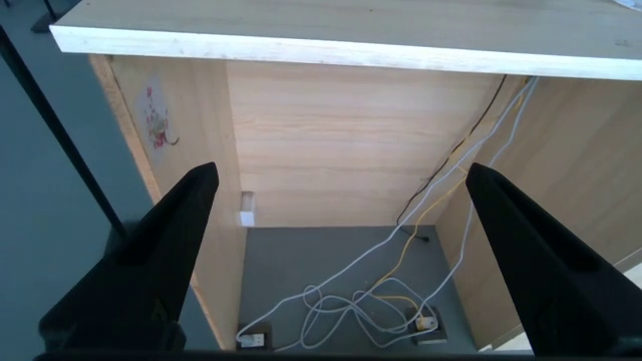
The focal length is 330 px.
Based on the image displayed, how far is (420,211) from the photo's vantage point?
1.210 metres

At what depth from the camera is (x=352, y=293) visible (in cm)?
109.4

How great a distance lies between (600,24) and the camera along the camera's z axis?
0.281m

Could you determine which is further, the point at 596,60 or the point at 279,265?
the point at 279,265

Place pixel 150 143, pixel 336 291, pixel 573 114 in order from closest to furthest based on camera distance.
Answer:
pixel 150 143
pixel 573 114
pixel 336 291

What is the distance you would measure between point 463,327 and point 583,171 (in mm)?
611

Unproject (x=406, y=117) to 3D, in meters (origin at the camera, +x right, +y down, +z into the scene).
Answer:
(0.224, -0.191, 0.898)

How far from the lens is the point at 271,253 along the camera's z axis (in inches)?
45.05

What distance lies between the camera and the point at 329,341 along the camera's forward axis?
39.90 inches

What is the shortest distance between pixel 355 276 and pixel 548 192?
60.8cm

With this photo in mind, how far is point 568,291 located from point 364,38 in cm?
18.4

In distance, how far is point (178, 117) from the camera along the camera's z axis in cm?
37.9

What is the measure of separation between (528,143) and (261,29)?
0.825 metres

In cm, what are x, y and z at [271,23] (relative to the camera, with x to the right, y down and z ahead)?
(-3.4, -10.9, 22.0)

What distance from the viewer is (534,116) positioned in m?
0.812

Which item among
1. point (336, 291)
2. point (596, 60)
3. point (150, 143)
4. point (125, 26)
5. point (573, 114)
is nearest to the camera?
point (125, 26)

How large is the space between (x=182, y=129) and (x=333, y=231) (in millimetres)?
886

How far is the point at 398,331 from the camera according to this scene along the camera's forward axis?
3.418 feet

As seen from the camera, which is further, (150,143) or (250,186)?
(250,186)

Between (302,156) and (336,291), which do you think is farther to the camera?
(336,291)

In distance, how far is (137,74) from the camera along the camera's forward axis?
0.271 metres

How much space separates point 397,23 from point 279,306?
0.956m

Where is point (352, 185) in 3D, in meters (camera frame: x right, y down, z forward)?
(0.096, -0.014, 1.080)
